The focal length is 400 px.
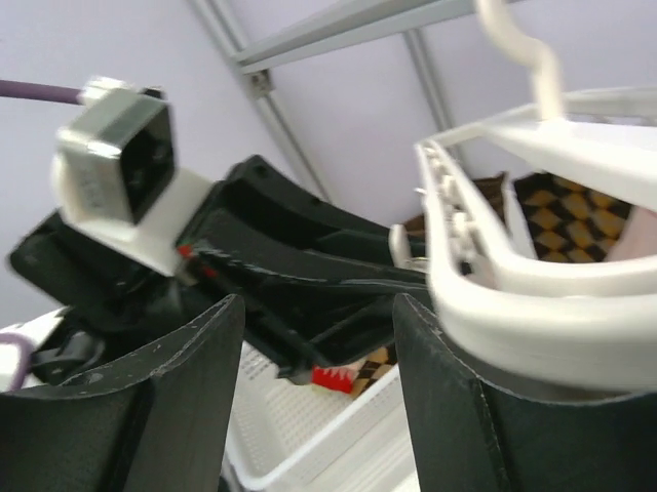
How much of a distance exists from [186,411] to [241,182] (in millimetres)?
120

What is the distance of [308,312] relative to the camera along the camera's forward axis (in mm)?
192

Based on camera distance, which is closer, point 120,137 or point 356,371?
point 120,137

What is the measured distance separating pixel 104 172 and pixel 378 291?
116 mm

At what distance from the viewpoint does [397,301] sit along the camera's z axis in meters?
0.141

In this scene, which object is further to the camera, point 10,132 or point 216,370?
point 10,132

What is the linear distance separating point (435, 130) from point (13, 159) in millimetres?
743

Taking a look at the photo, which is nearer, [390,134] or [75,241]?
[75,241]

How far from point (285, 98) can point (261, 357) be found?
45.6cm

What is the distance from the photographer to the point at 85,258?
0.698 feet

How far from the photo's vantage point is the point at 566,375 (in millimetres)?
78

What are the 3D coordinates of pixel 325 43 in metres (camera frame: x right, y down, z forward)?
(-0.002, -0.178, 0.344)

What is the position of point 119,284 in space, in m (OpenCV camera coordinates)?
(-0.116, 0.019, 0.221)

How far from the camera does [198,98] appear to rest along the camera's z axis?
0.618m

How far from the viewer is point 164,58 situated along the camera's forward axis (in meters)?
0.579

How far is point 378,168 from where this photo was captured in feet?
2.719

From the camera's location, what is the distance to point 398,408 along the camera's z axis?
580 millimetres

